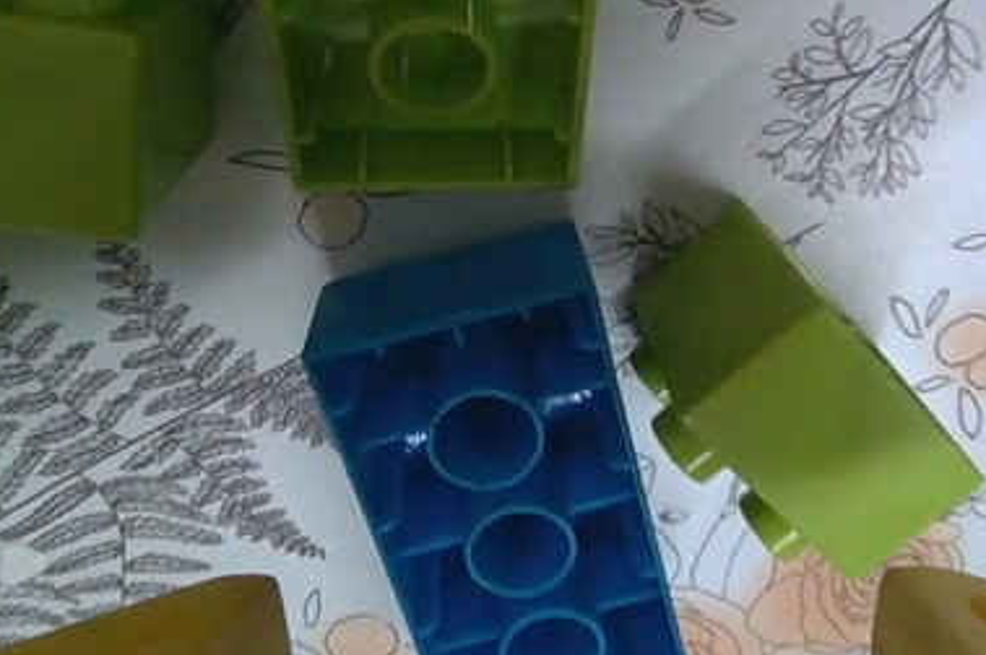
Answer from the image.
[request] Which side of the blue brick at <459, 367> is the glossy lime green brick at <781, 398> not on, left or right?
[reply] Left
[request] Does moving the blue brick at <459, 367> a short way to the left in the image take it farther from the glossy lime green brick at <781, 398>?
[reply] Yes
